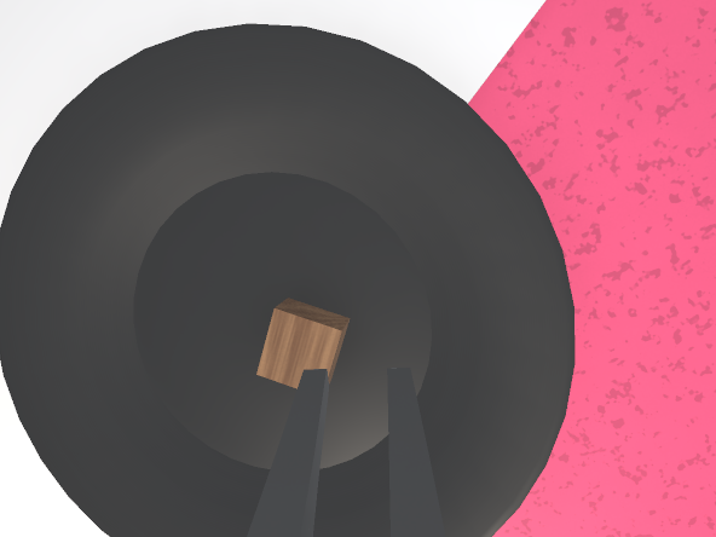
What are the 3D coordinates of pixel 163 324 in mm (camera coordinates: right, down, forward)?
(-78, 23, 188)

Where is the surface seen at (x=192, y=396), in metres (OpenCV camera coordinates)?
(-0.068, 0.052, 0.192)

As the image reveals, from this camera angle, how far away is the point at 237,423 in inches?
7.50

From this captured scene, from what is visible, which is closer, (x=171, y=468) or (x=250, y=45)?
(x=250, y=45)

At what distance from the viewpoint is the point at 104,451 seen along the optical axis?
189 mm

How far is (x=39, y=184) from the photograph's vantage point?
16.8 centimetres

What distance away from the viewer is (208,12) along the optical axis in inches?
6.65

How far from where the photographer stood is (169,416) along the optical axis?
7.65 inches

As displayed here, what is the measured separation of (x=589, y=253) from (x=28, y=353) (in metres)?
0.21

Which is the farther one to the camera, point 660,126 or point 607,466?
point 607,466

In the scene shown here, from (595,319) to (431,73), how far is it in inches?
4.17

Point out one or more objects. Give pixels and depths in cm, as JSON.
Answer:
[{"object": "plate", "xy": [253, 221], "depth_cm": 17.5}, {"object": "block", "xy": [301, 341], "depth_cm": 16.3}]

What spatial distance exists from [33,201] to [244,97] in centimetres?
8.7

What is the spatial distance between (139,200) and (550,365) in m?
0.16

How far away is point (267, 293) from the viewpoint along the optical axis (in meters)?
0.18

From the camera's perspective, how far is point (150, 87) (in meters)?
0.16

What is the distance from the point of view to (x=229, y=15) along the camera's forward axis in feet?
0.55
